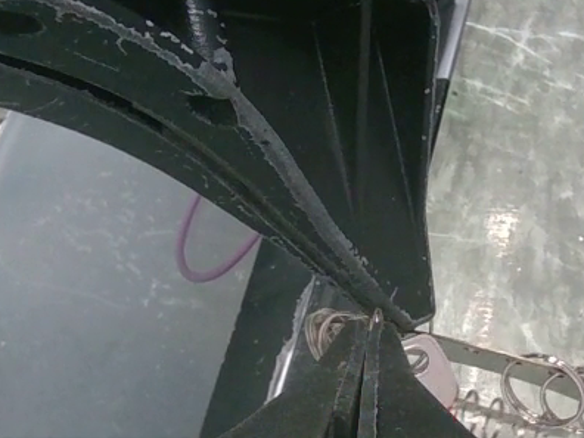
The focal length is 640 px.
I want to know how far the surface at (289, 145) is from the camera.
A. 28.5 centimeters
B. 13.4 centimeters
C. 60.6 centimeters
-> B
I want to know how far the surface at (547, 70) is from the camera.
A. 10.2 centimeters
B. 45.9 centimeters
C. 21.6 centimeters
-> B
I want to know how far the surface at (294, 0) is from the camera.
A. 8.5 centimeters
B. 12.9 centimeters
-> B
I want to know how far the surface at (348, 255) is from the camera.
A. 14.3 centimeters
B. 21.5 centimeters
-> A
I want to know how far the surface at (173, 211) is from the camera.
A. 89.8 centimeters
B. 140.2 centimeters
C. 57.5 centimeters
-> C
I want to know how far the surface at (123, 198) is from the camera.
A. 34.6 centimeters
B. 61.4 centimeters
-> B
